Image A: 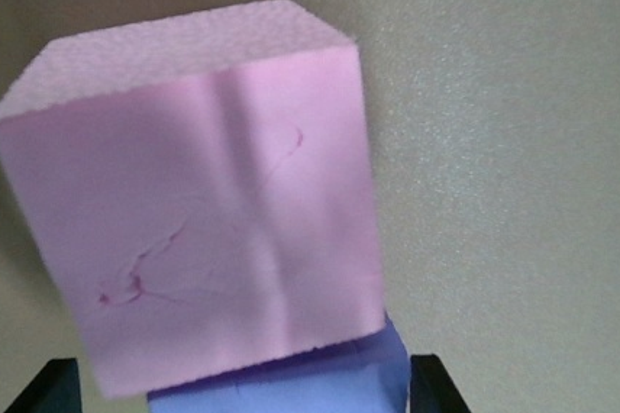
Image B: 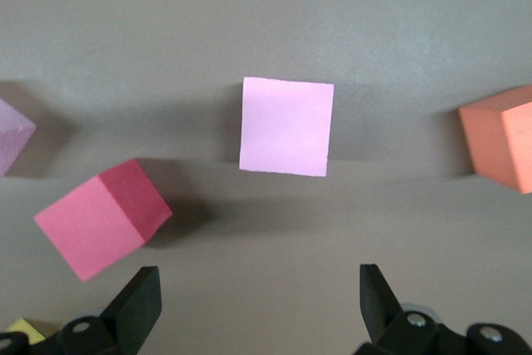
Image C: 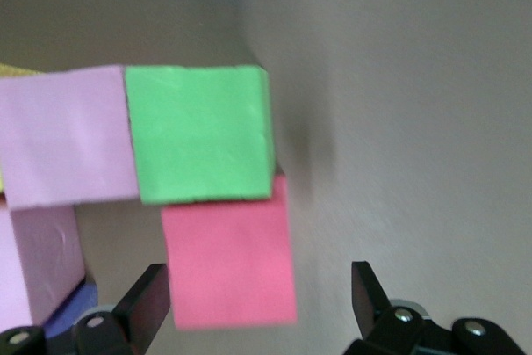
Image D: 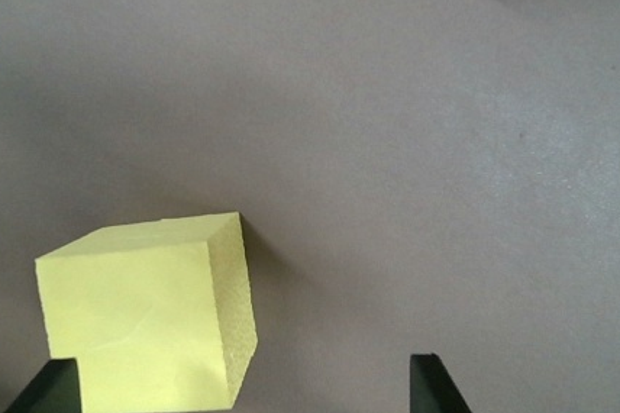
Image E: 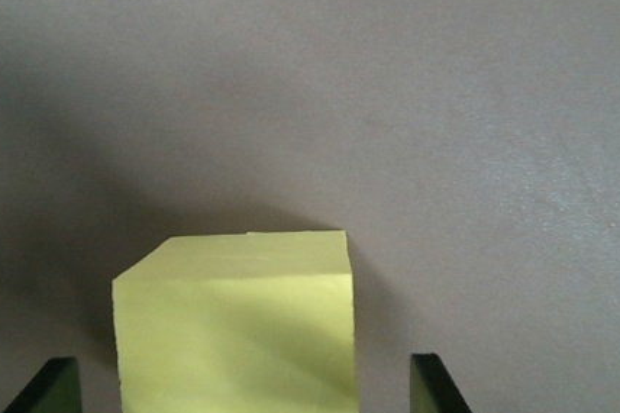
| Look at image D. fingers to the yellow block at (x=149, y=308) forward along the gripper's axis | 3 centimetres |
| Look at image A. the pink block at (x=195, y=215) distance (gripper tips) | 8 centimetres |
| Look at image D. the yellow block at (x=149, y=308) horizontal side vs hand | left |
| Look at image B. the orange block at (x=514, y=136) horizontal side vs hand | right |
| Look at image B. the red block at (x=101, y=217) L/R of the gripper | left |
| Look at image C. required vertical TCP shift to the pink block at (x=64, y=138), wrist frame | up by 6 centimetres |
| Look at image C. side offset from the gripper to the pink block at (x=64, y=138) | left by 9 centimetres |
